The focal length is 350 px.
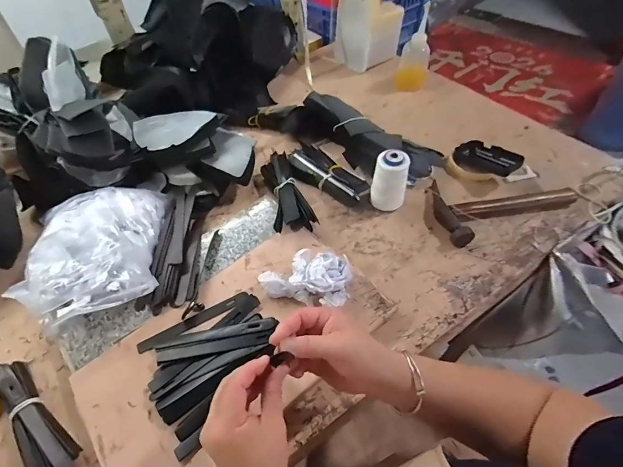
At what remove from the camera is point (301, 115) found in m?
0.708

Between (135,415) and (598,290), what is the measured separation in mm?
669

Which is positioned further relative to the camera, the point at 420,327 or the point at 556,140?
the point at 556,140

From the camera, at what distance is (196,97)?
706 millimetres

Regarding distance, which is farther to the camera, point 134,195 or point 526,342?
point 526,342

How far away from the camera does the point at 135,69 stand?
743mm

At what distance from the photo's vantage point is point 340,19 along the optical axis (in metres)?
0.869

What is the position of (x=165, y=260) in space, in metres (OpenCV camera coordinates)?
(-0.227, 0.041, 0.523)

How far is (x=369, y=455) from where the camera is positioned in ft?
1.762

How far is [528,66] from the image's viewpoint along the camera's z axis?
2.057 m

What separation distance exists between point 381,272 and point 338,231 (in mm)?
103

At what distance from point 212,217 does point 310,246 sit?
0.651 ft

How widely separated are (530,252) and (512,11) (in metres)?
2.404

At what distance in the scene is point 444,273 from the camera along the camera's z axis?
0.540m

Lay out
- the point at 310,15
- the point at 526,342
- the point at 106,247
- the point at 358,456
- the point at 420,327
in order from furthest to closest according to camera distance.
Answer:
the point at 310,15, the point at 526,342, the point at 358,456, the point at 420,327, the point at 106,247

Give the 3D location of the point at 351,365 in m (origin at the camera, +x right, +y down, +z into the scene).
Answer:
(0.037, 0.125, 0.338)

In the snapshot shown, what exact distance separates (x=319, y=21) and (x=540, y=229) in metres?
0.765

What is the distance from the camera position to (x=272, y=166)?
665 mm

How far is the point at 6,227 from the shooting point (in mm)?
541

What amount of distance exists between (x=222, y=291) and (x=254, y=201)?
19.3 centimetres

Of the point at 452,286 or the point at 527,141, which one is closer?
the point at 452,286

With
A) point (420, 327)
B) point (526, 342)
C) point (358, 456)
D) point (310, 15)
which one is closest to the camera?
point (420, 327)

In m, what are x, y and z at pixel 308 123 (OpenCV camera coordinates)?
(-0.010, -0.223, 0.712)
